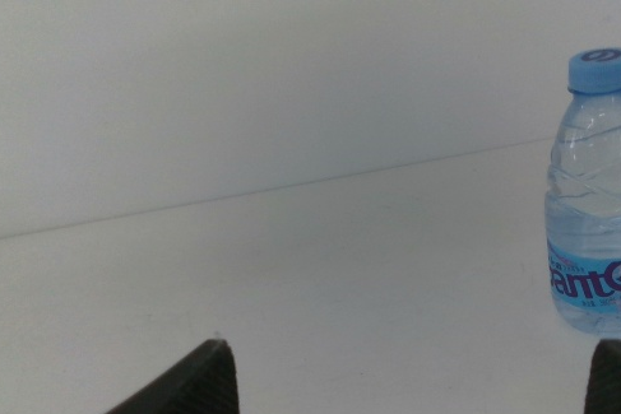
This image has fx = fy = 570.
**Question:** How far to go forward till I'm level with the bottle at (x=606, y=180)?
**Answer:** 18.8 centimetres more.

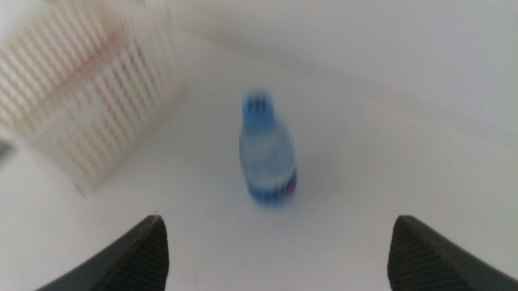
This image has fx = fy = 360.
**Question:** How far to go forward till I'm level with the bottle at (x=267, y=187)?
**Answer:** 28.7 centimetres more.

